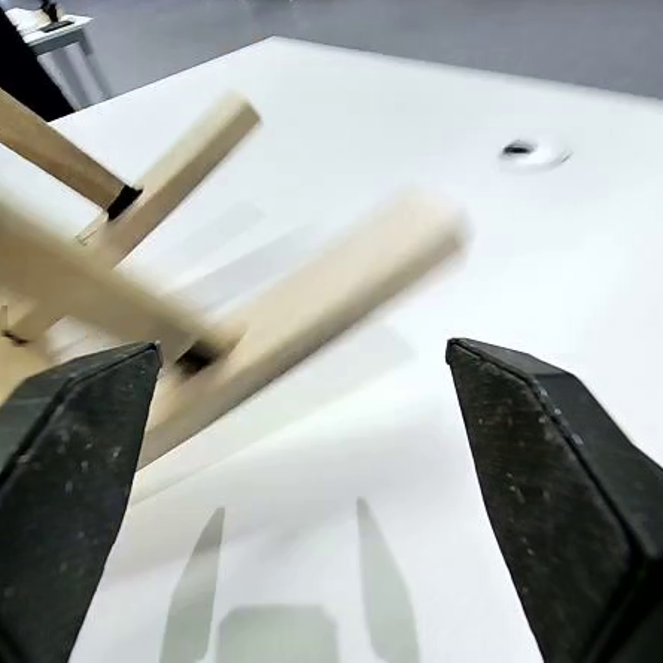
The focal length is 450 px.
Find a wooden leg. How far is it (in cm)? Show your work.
Position in the image: (15, 137)
Opposite edges: (29, 160), (51, 127)
Apparent size = sqrt((51 - 29)**2 + (160 - 127)**2) = 40 px
Actual size ~ 2.1 cm
Distance from the camera = focal length * actual size / apparent size = 450 * 2.1 / 40 = 23.6 cm
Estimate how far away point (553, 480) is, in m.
0.063
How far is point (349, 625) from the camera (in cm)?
17.0
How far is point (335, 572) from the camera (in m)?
0.185
